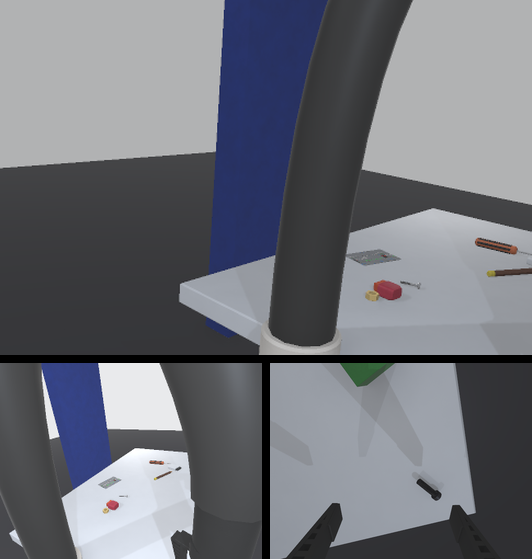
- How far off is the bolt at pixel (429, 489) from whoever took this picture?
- 0.152 m
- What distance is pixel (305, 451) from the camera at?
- 0.141 m
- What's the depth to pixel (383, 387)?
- 0.120 m
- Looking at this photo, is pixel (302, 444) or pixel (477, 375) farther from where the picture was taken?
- pixel (477, 375)
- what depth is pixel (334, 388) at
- 0.119 m
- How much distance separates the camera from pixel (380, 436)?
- 0.136 m
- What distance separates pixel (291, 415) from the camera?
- 0.127 m
